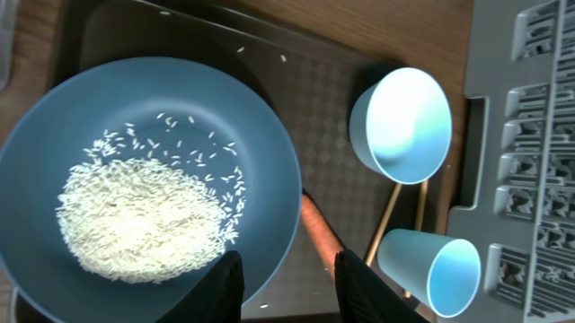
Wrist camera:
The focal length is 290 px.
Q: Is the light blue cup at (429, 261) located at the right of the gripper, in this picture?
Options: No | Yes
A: Yes
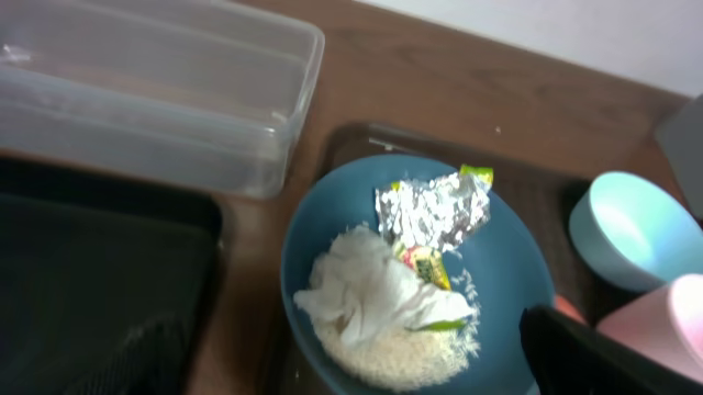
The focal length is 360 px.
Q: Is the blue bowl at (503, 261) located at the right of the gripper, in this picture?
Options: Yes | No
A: Yes
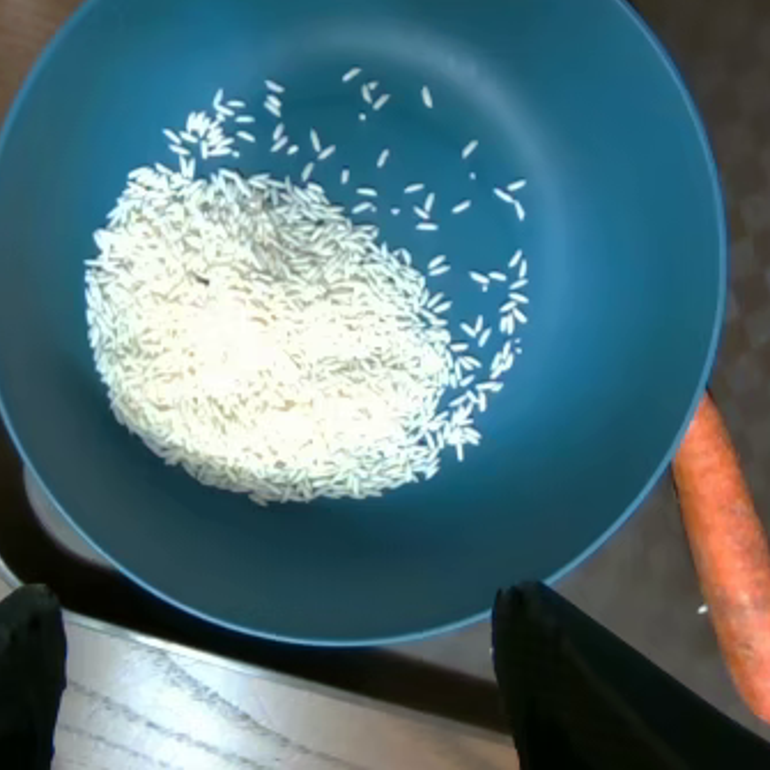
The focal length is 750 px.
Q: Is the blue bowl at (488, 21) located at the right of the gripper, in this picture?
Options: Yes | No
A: Yes
